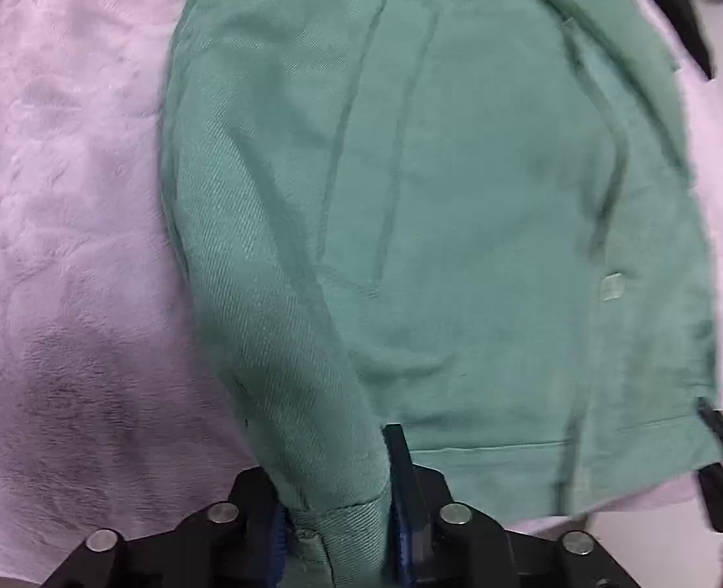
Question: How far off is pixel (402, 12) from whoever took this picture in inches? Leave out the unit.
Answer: 6.7

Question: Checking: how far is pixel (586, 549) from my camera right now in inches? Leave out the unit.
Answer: 2.3

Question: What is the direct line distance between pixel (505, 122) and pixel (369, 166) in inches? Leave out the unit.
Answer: 3.3

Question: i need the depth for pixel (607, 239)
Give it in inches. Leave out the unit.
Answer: 8.0

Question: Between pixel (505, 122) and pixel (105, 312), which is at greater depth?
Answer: pixel (505, 122)

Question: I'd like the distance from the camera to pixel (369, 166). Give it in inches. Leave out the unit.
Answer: 6.0

